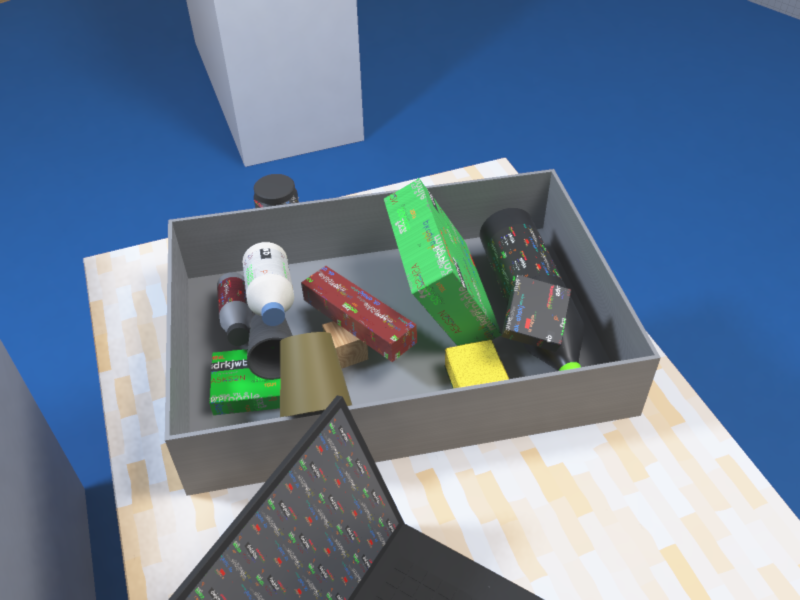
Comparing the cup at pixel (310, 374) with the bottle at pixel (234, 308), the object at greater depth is the bottle.
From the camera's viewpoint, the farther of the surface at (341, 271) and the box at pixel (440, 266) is the surface at (341, 271).
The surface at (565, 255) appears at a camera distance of 1232 millimeters.
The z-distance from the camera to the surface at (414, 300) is 1205 millimeters.
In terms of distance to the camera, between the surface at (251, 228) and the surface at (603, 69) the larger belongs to the surface at (603, 69).
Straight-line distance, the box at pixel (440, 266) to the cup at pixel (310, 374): 231 millimeters.
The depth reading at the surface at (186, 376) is 1081 millimeters.
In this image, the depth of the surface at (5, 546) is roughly 1085 millimeters.
